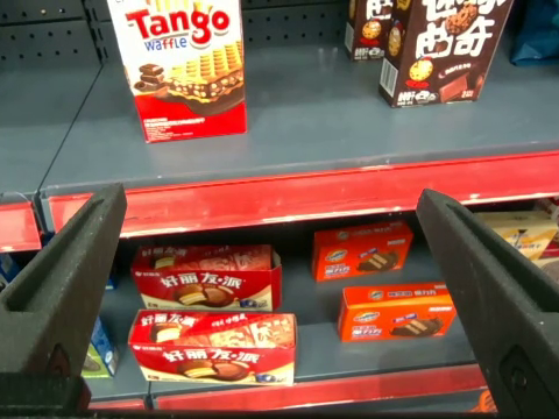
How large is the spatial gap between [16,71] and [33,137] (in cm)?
19.8

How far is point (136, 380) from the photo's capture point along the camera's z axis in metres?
0.586

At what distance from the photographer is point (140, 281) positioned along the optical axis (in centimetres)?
63.0

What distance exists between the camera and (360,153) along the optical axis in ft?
1.102

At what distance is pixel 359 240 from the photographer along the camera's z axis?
696mm

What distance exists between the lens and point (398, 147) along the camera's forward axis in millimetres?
344

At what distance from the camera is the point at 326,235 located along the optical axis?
0.688 metres

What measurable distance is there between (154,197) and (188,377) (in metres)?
0.383

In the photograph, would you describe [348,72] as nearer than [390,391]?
Yes

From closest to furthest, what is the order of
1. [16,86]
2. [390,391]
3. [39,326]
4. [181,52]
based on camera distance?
[39,326] < [181,52] < [16,86] < [390,391]

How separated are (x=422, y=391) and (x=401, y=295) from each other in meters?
0.169

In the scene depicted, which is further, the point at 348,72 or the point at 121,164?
the point at 348,72

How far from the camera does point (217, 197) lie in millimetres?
311

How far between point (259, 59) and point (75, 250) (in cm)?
45.5

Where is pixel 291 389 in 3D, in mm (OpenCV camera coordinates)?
(19, 280, 597)

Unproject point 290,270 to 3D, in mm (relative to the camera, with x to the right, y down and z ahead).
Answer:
(21, 119, 752)

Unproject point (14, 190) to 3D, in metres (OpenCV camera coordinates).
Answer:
(-0.223, -0.016, 0.304)

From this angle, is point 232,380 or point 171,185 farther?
point 232,380

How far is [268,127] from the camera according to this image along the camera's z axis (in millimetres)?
369

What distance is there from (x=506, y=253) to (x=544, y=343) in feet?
0.086

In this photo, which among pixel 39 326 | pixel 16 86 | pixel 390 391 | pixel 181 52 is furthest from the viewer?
pixel 390 391

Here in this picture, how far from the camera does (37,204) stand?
0.994 feet

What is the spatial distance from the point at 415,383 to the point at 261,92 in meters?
0.511
